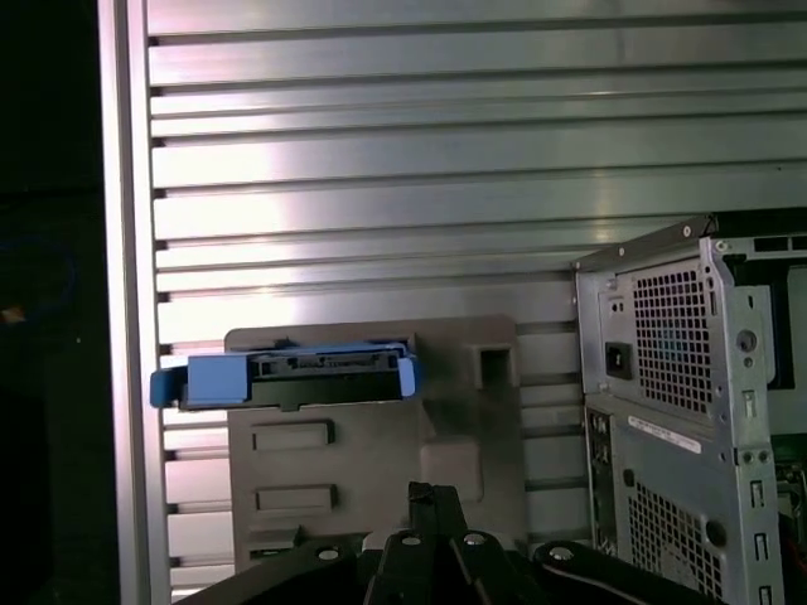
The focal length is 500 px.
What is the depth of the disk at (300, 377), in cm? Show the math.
Real span ≈ 11.2 cm
Endpoints: (152, 387), (413, 371)
Apparent span = √((413 − 152)² + (387 − 371)²) = 261 px
Distance from the camera = focal length × real span ÷ apparent span = 500 × 11.2 ÷ 261 = 21.5 cm
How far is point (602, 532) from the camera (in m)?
0.354
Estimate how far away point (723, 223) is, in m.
0.214
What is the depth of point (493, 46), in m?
0.389
